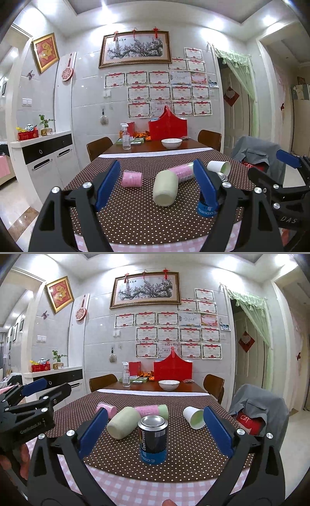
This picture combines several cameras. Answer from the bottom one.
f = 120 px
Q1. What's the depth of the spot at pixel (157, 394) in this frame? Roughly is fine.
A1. 783 millimeters

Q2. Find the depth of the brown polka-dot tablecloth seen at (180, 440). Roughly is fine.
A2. 319 millimeters

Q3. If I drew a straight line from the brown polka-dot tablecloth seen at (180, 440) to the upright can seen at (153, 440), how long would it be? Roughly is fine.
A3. 151 millimeters

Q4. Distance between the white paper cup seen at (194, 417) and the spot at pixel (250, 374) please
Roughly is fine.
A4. 2111 millimeters

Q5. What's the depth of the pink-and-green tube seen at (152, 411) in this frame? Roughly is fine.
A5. 411 millimeters

